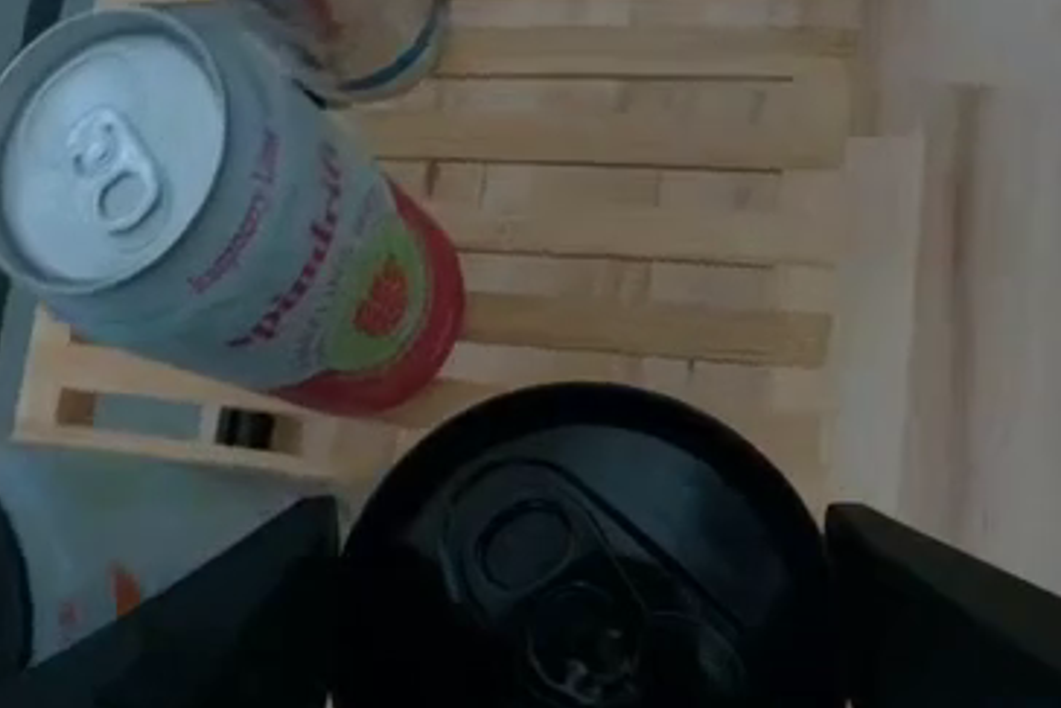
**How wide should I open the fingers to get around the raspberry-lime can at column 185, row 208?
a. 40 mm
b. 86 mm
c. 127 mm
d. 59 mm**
d

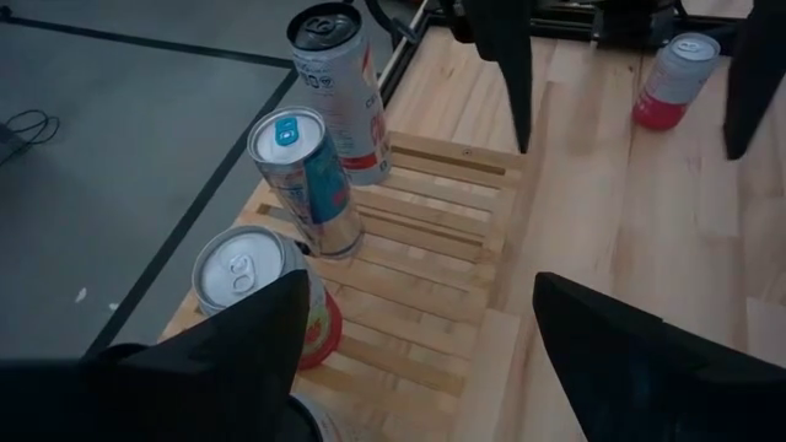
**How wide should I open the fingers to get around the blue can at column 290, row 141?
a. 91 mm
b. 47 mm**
b

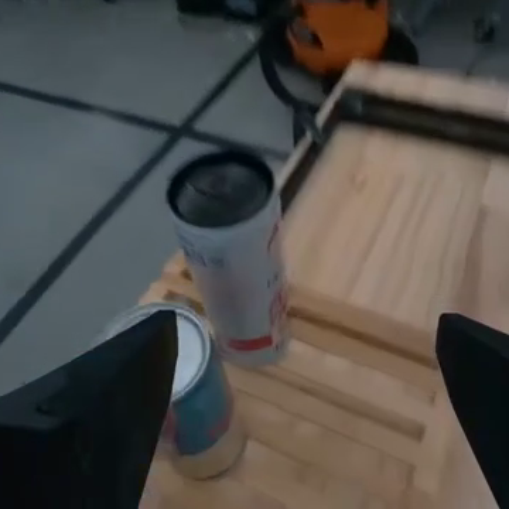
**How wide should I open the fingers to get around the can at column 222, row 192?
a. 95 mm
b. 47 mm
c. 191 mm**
b

